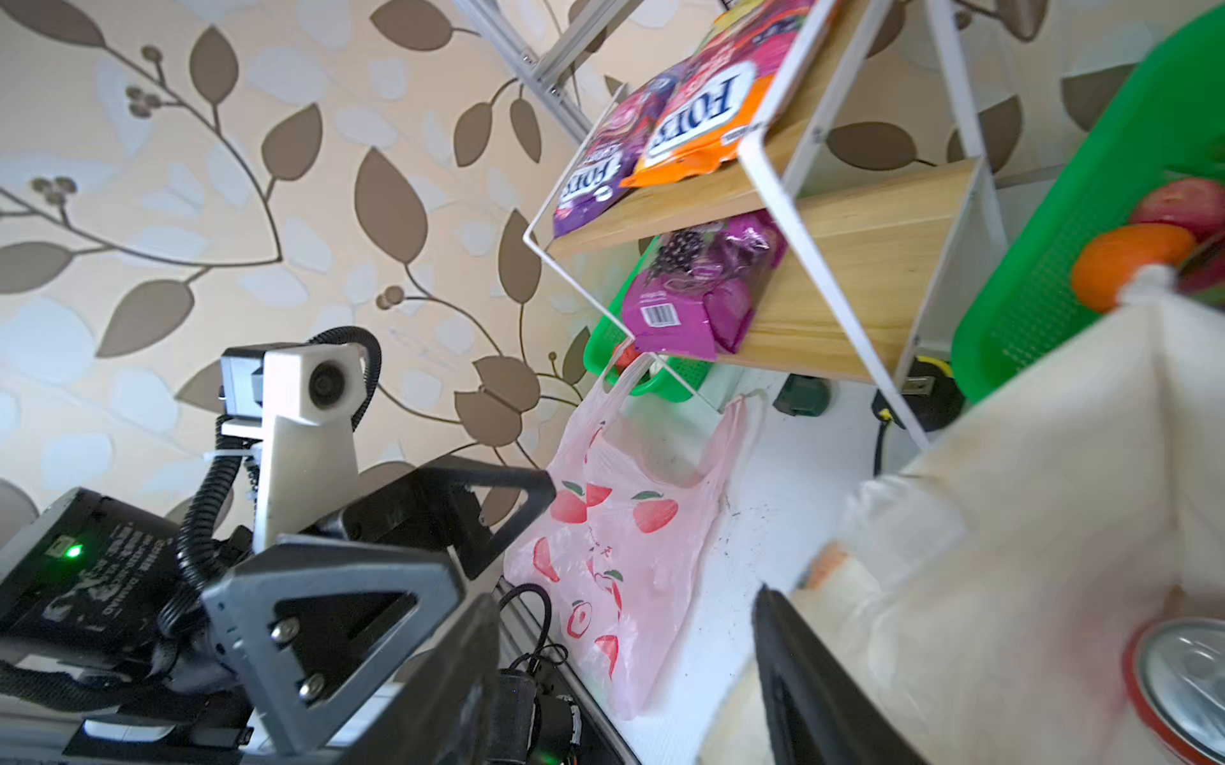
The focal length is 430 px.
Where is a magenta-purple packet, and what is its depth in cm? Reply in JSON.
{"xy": [686, 309], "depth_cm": 41.2}
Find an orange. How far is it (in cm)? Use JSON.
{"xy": [1129, 248], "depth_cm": 32.6}
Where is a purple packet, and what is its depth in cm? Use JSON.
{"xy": [593, 189], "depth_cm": 35.7}
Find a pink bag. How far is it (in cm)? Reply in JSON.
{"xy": [610, 551], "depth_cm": 50.7}
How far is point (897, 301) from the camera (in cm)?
32.9
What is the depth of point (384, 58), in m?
0.632
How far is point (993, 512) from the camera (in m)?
0.156
